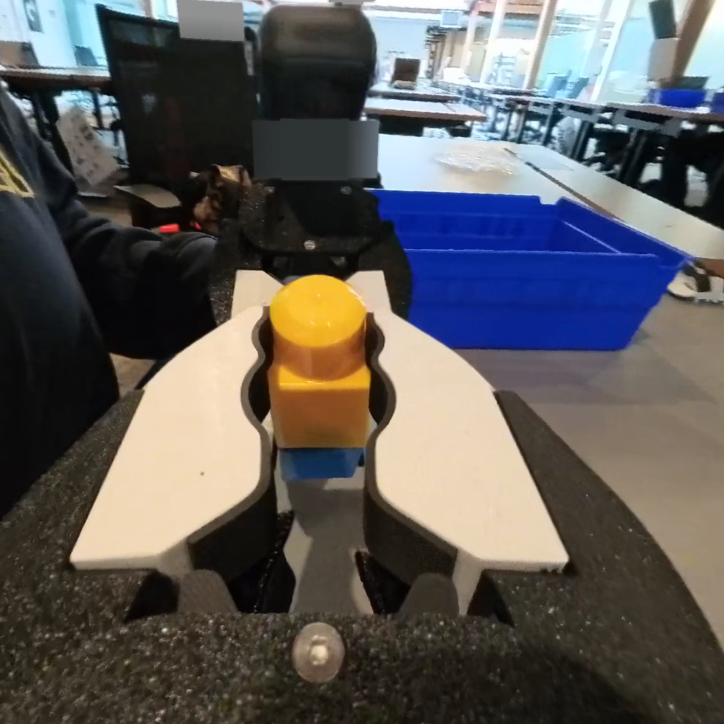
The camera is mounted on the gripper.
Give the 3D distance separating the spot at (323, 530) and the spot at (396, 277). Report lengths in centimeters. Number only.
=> 14.8
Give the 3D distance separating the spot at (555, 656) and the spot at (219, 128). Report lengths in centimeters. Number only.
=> 153.7
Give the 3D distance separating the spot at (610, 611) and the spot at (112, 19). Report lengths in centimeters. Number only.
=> 148.6
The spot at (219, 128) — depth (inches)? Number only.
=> 51.1
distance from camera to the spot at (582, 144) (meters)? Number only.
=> 4.466
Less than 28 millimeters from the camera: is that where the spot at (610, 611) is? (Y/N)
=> N
